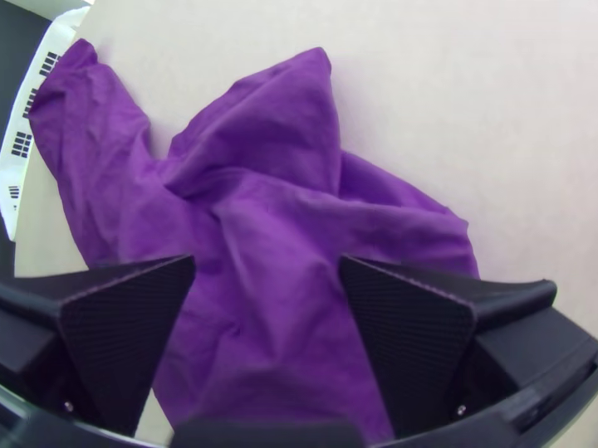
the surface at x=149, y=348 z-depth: 7.4 centimetres
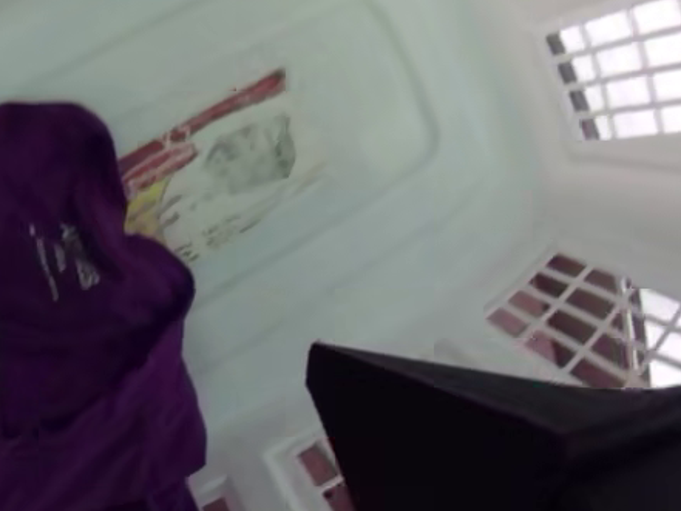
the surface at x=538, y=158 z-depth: 37.1 centimetres
